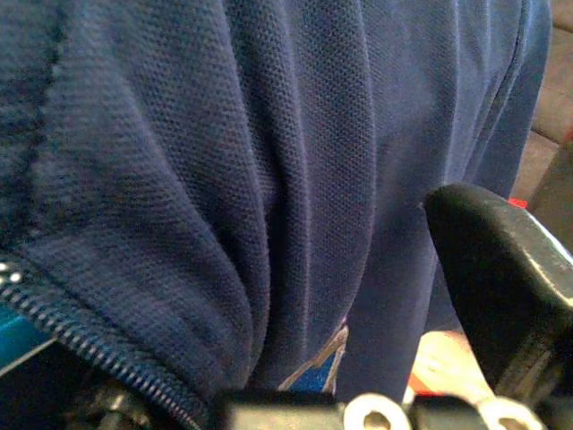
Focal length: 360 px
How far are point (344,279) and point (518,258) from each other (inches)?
1.6
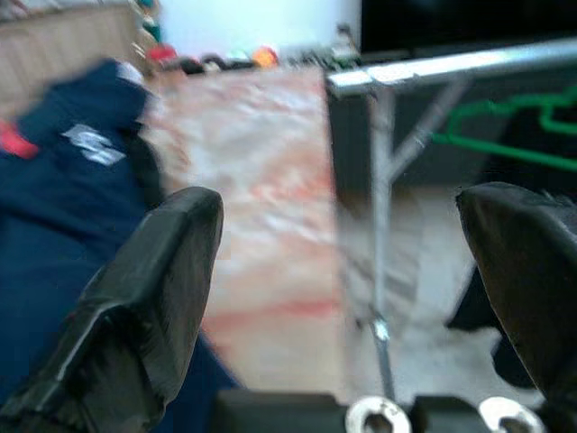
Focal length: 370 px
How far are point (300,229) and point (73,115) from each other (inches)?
8.3
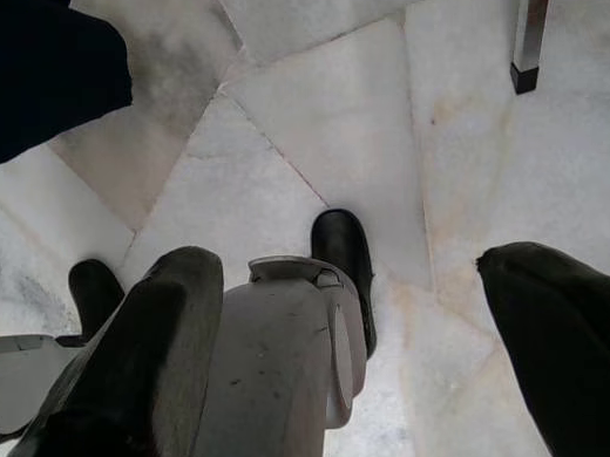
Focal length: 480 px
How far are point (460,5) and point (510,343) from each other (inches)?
22.6
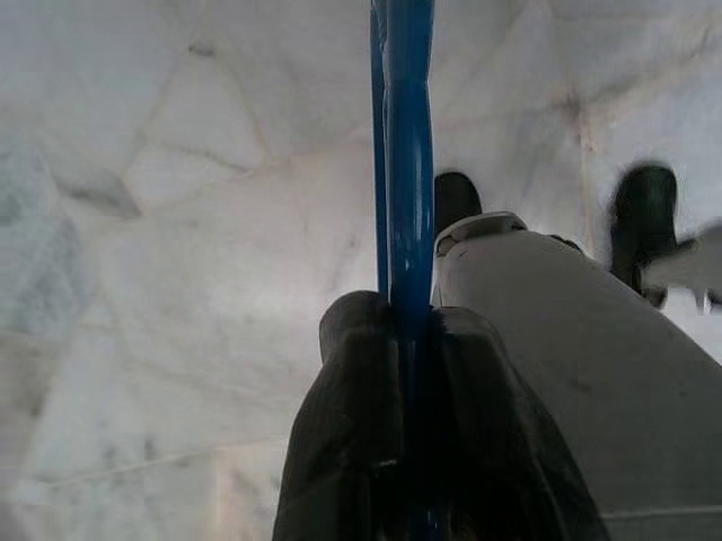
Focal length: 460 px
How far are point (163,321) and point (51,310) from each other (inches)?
7.2
